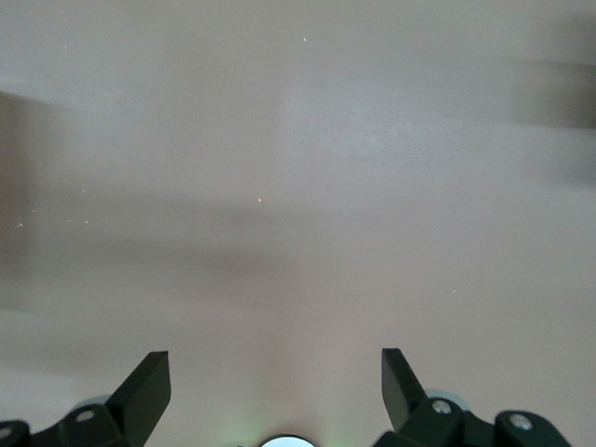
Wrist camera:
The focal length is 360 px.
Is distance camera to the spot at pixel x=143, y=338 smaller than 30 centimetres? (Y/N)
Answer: N
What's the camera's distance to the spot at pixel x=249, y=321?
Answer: 67.5 centimetres
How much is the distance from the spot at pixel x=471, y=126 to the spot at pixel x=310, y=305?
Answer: 42.2 centimetres
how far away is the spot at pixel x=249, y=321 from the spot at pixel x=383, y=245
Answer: 28.5 centimetres
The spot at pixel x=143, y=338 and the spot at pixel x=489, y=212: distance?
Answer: 67.8 centimetres
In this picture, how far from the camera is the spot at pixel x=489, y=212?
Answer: 63.1 centimetres
